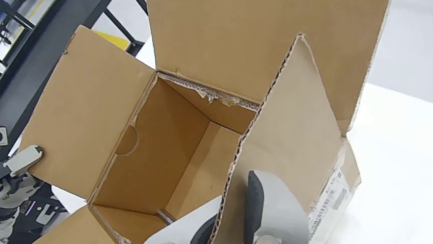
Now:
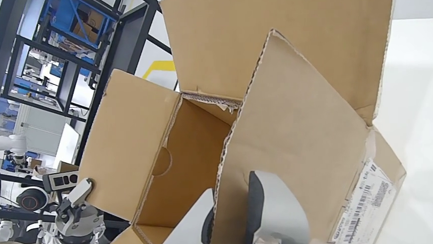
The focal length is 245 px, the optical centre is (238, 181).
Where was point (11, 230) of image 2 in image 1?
out of view
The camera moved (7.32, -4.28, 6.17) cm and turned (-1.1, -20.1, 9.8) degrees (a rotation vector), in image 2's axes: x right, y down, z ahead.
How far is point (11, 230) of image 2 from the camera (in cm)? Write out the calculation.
Match in image 1: out of view, so can't triangulate
Estimated depth ≈ 168.4 cm
